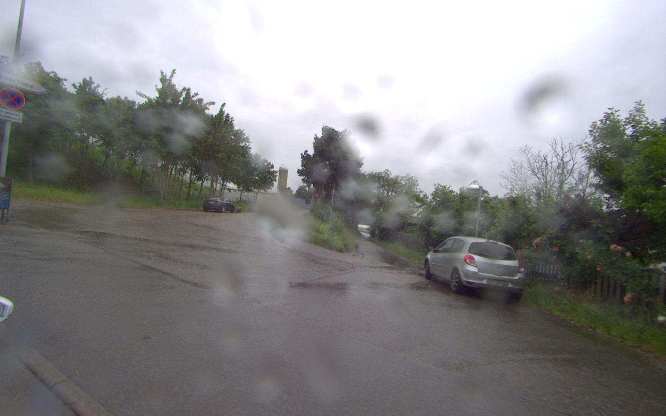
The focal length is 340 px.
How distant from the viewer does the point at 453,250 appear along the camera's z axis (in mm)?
9605

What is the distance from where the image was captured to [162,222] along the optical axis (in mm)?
15849

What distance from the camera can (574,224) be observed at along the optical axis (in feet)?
27.5

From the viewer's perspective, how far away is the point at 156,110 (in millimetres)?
26069

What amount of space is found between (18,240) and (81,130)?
88.7 ft

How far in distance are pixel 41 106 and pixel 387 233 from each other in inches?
1095

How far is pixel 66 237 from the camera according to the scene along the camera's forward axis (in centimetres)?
911

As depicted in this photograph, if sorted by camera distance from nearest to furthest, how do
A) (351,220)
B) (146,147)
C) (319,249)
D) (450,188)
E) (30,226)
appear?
(30,226), (319,249), (450,188), (146,147), (351,220)

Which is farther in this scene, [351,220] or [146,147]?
[351,220]

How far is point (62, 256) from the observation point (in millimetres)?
6820

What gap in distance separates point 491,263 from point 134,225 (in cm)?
1302

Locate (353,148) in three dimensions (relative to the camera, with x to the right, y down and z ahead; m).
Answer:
(2.16, -7.70, 39.62)

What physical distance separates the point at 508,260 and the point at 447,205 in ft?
33.6

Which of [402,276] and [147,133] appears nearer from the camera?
[402,276]

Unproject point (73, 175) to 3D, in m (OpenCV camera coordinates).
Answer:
(-29.56, -4.56, 38.69)

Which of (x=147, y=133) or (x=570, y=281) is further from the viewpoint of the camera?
(x=147, y=133)

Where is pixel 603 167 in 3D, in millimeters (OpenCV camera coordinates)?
(8143, -1461, 10383)

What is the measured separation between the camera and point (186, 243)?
430 inches

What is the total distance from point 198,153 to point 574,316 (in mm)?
37731

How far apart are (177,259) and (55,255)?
226 centimetres

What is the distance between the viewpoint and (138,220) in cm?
1563

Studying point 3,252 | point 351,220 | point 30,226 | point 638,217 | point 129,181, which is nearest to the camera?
point 3,252

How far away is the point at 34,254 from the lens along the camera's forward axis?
6.65 meters
